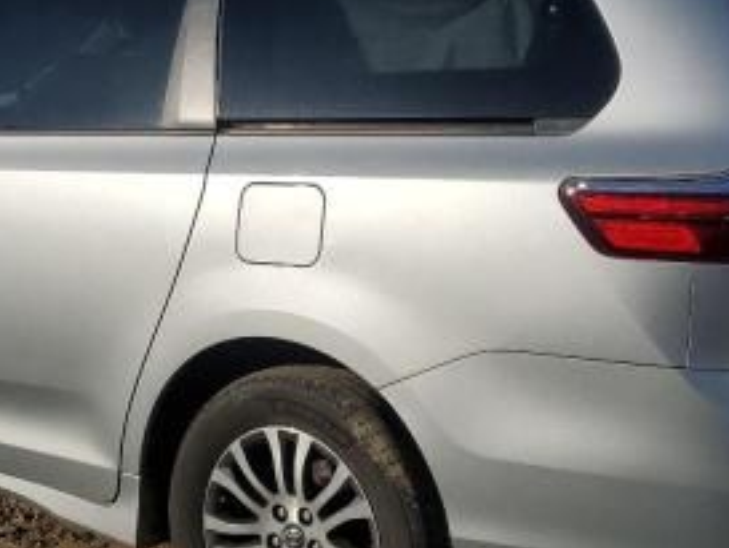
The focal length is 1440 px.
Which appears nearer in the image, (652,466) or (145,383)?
(652,466)

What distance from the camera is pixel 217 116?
345cm

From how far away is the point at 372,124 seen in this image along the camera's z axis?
322cm

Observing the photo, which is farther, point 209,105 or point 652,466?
point 209,105

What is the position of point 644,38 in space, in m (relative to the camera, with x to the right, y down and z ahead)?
(0.56, -0.47, 2.96)

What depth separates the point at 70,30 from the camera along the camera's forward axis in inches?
153

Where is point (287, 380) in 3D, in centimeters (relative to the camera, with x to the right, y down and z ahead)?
(-18, 24, 324)

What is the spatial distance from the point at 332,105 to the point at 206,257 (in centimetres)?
45

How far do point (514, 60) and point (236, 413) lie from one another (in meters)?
1.01

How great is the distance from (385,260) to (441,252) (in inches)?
5.2

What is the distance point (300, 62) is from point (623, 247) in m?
0.97

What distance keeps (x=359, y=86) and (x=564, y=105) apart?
0.52m

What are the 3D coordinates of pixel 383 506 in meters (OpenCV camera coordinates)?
(0.04, 0.50, 3.11)

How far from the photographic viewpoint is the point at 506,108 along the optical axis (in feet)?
10.0

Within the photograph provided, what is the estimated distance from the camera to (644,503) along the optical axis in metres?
2.85

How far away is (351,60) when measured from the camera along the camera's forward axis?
3.34 meters

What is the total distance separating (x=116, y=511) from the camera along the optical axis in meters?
3.60

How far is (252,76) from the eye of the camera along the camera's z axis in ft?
11.3

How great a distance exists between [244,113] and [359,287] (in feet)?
1.95

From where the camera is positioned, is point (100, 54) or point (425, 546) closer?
point (425, 546)

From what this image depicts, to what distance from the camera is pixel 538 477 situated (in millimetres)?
2921
